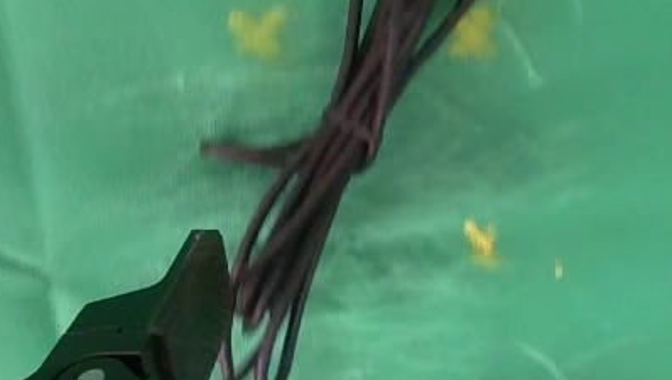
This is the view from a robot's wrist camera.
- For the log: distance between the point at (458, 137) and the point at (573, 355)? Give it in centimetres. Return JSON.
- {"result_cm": 8.1}
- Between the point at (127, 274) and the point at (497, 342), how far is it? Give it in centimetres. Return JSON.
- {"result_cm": 10.7}
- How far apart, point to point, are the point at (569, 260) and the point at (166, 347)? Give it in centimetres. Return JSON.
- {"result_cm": 13.9}
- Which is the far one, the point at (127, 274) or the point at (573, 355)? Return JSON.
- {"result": "point at (573, 355)"}
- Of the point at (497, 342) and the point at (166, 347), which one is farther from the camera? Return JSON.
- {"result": "point at (497, 342)"}
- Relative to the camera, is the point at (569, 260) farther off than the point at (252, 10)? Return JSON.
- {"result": true}
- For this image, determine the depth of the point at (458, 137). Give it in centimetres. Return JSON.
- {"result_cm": 20.1}
